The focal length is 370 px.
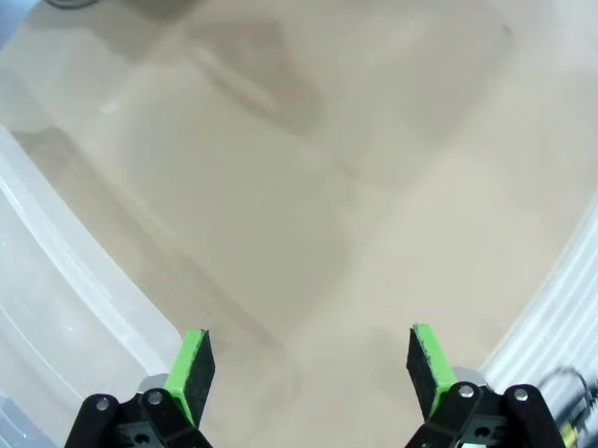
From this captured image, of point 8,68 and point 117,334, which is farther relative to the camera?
point 8,68

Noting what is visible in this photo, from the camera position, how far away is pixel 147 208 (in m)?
0.28

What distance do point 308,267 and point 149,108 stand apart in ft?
0.61

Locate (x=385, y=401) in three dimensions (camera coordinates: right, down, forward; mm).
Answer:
(75, 156, 294)

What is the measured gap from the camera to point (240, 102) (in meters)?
0.28

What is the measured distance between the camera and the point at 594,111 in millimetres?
287

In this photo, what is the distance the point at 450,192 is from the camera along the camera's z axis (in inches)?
11.33

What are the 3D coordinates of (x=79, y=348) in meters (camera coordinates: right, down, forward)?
(-0.201, 0.114, 0.285)

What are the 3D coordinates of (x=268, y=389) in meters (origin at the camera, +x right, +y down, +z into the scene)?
(-0.027, 0.140, 0.291)

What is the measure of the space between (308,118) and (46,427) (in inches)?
16.18

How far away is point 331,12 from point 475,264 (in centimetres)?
24.8

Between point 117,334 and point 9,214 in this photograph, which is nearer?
point 117,334

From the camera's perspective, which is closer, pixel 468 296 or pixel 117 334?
pixel 117 334

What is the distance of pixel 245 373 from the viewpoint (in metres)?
0.29

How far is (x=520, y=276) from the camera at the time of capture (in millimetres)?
293

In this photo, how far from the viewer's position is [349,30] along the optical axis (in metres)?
0.28

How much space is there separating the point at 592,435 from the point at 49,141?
91.6cm

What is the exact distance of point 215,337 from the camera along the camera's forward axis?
0.945 feet

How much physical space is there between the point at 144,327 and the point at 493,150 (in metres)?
0.33

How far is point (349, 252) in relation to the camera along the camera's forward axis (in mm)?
288

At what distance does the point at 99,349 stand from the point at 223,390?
0.12m
